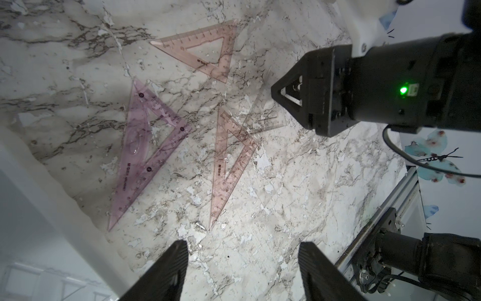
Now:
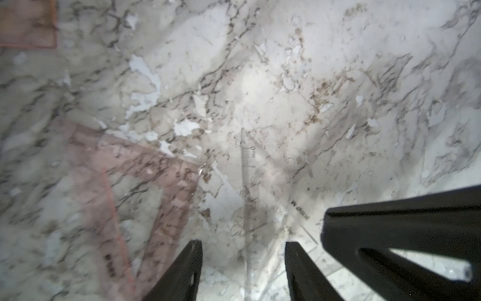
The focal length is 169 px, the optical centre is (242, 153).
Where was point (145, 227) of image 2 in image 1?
[232, 160]
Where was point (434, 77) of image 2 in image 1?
[340, 141]
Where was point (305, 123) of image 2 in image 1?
[294, 140]
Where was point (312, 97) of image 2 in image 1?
[298, 131]
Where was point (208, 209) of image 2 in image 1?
[255, 162]
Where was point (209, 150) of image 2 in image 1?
[260, 138]
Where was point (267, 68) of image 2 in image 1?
[284, 115]
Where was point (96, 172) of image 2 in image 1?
[222, 131]
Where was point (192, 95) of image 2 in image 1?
[259, 115]
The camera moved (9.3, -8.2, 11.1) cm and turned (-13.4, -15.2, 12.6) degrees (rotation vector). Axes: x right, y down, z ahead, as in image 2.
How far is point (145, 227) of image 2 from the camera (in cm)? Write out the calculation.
Match in image 1: (232, 160)
Lens distortion: small, but non-square pixels can throw off triangulation
Depth by eye ≈ 9.3 cm
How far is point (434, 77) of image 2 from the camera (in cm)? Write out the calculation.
Match in image 1: (340, 141)
Lens distortion: small
With the camera's turn undone = (340, 141) rotated by (13.4, 15.2, -12.6) degrees = (411, 58)
Shift in x = 411 − 434 = -23 px
Pixels from centre = 411 − 242 = 169 px
Depth = (focal length × move right − pixels from centre × move ahead) / shift = (169 × 9.3 − 169 × 11.1) / (-23) = (1571.7 − 1875.9) / (-23) = -304.2 / (-23) = 13.2 cm
